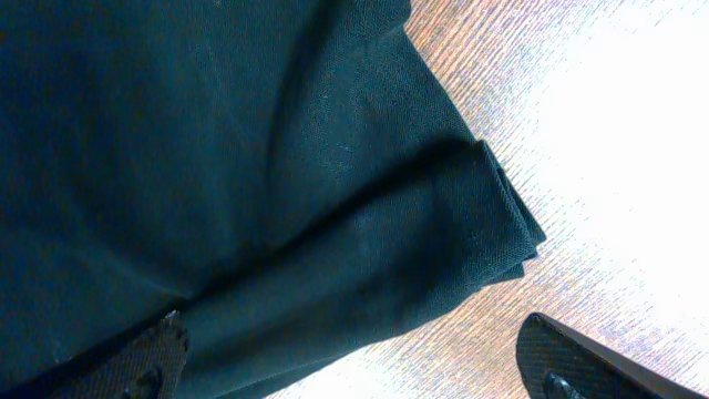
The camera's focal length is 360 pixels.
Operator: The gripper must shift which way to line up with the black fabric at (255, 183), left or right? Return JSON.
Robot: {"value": "left"}
